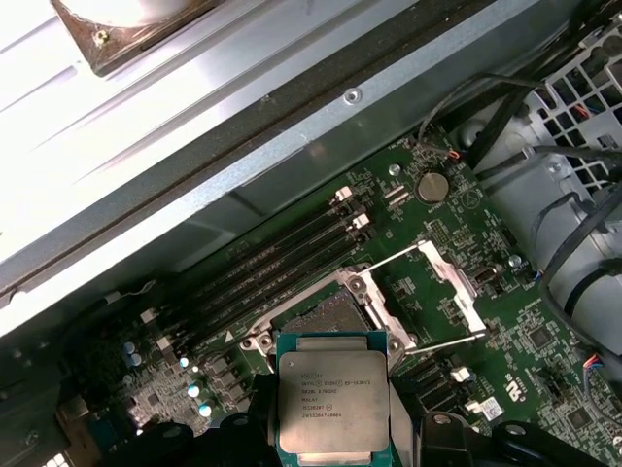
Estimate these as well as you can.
the cover at (461,288)-to-spot at pixel (39,29) depth gap (millimeters): 74
greater camera distance (the cpu at (332,403), the spot at pixel (259,348)): spot at pixel (259,348)
the spot at pixel (162,276) camera range (millimeters): 254
the spot at pixel (112,340) camera depth (millimeters): 261
the spot at pixel (259,91) observed depth (millimeters): 281
